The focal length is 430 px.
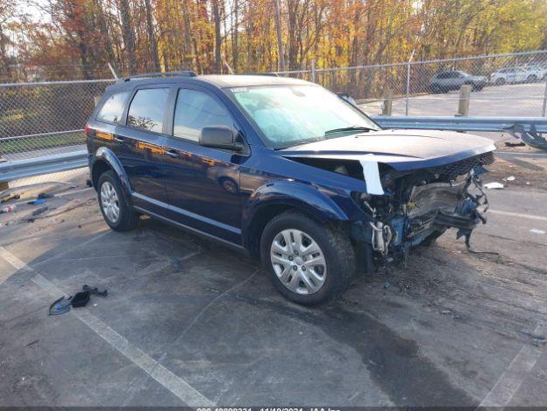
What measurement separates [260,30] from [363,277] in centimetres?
2723

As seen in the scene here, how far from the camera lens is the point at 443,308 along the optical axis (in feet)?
11.6

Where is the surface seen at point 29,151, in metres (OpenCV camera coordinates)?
(-6.63, -1.46, 11.79)

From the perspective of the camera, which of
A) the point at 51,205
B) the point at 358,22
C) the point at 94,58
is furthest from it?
the point at 358,22

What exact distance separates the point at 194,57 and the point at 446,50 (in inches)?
853

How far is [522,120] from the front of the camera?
9025mm

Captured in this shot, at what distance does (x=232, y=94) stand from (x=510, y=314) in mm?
2979

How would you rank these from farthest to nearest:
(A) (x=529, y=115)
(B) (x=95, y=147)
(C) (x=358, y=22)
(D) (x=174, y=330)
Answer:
(C) (x=358, y=22) → (A) (x=529, y=115) → (B) (x=95, y=147) → (D) (x=174, y=330)

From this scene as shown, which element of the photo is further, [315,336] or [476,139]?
[476,139]

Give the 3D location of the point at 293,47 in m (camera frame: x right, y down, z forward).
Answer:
(1.31, -10.44, 28.89)

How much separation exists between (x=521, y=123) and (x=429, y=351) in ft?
25.5

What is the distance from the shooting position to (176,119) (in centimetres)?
446

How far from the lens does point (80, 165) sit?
849 centimetres

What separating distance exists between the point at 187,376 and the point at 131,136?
306cm

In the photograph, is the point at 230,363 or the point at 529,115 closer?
the point at 230,363

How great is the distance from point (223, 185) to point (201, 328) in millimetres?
1267

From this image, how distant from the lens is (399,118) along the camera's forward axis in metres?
10.8

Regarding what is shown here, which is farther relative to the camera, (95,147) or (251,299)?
(95,147)

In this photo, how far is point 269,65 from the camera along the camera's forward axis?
30.9 m

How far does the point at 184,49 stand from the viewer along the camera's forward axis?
2453 centimetres

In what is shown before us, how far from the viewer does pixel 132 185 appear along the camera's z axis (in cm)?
516

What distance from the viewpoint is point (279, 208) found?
368 centimetres

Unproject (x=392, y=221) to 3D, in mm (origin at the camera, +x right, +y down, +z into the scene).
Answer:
(923, 126, 3378)
